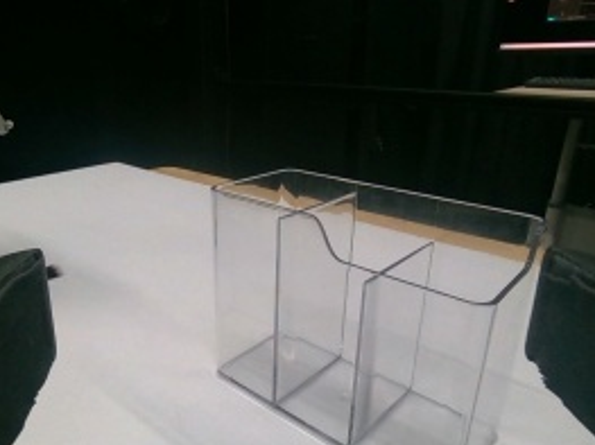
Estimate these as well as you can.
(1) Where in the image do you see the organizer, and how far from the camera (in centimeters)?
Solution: (376,324), 18.3cm
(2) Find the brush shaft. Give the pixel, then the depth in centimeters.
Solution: no brush shaft in view
